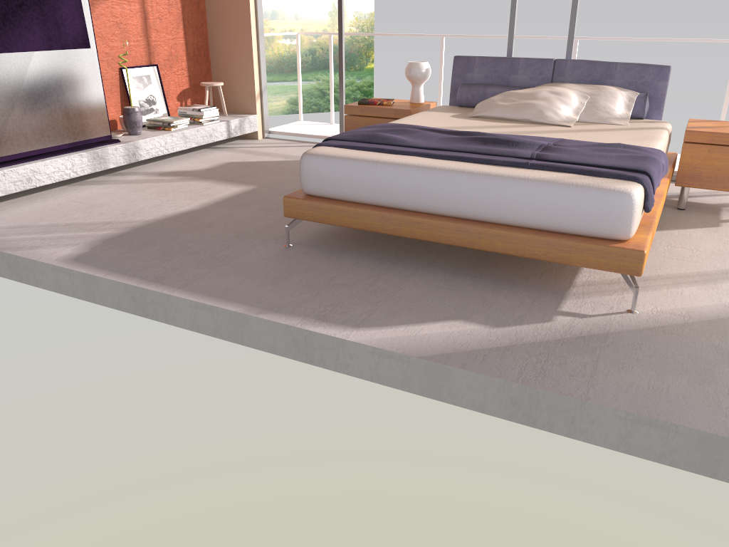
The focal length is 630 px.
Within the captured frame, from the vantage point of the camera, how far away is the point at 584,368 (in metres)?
2.49

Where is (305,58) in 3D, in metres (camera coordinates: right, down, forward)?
(-2.22, -8.03, 23.62)

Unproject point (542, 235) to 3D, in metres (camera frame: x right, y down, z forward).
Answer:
(0.85, -0.18, 3.03)

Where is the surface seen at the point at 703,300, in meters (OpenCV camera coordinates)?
(1.65, 0.13, 3.08)

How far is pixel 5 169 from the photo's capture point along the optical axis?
14.6ft

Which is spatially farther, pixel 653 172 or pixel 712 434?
pixel 653 172

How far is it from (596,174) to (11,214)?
380cm

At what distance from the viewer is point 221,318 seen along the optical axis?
9.91 ft

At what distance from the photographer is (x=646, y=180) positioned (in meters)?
2.98

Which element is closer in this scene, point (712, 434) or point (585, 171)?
point (712, 434)

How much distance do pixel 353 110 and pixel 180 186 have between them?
1573mm

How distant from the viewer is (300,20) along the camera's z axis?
23058mm

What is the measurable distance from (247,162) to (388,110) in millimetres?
1482

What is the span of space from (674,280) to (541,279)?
69cm

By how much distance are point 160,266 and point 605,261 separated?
2.31 metres

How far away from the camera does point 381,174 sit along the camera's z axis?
3.36 meters

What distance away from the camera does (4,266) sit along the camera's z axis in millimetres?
3733

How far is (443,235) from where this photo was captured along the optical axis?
129 inches

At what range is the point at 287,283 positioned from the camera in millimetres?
3259

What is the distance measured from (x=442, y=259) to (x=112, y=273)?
181 centimetres

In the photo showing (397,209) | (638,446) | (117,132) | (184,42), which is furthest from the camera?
(184,42)

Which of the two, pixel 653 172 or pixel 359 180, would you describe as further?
pixel 359 180

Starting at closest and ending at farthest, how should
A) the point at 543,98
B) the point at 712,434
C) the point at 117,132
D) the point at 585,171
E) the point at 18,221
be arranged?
the point at 712,434
the point at 585,171
the point at 18,221
the point at 543,98
the point at 117,132
